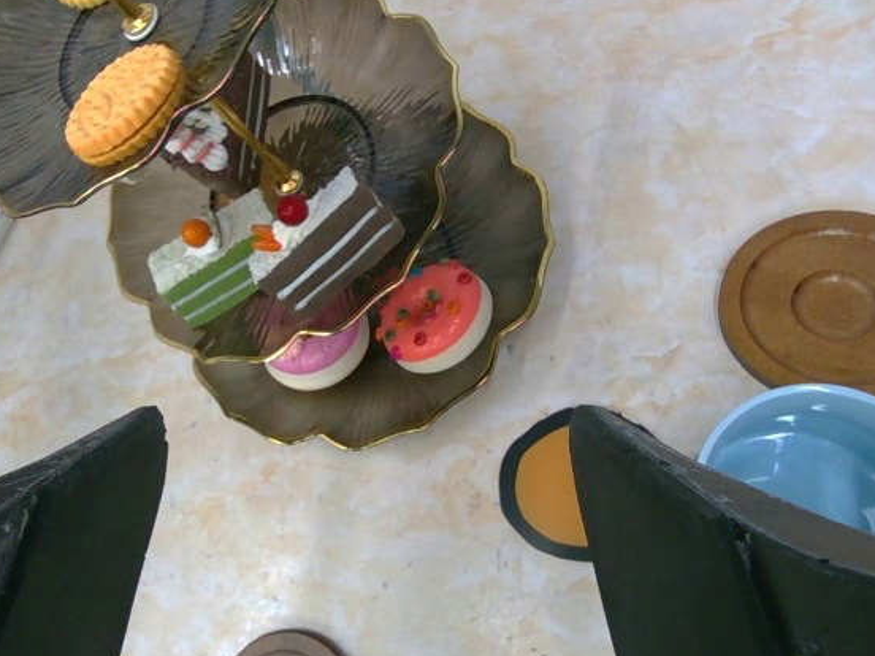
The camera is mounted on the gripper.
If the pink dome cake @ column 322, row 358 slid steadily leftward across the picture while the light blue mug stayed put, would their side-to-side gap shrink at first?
No.

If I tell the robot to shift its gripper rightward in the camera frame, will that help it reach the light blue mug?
Yes.

